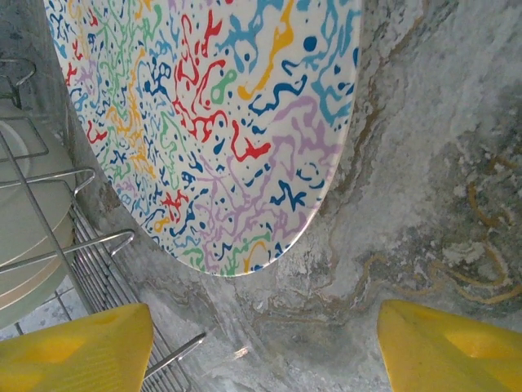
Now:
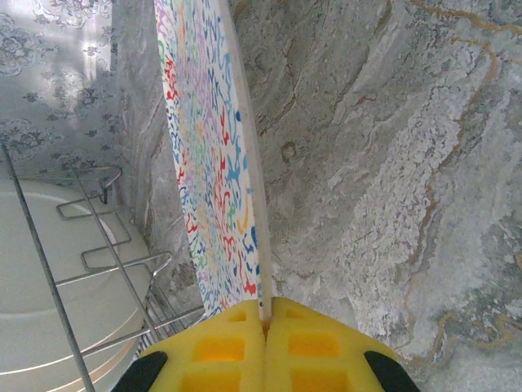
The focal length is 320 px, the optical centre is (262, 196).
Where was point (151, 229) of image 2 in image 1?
[74, 142]
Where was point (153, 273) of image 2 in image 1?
[74, 192]
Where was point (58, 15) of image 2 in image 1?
out of view
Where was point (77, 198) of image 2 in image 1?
out of view
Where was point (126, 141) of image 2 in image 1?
[32, 26]
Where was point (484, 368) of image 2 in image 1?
hidden
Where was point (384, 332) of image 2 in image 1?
[306, 272]
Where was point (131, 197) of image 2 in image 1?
[50, 101]
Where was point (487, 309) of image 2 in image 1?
[422, 255]
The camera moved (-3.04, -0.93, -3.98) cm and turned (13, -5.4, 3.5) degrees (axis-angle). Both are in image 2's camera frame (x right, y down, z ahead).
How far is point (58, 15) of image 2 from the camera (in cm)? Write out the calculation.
In image 1: out of view, so can't triangulate
Depth ≈ 33.0 cm
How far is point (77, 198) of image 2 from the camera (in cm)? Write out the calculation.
In image 1: out of view, so can't triangulate
Depth ≈ 40.4 cm
